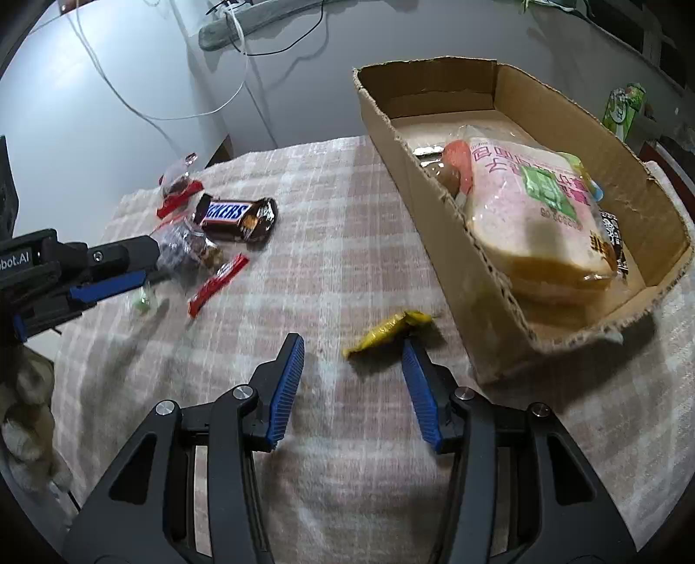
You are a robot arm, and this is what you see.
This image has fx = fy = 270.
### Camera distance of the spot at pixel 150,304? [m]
0.169 m

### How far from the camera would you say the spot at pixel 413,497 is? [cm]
8.4 cm

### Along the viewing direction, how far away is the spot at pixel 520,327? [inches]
2.4 in

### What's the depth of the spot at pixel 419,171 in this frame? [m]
0.101 m

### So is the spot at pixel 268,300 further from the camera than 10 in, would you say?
nope

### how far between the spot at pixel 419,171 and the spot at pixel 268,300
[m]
0.108 m

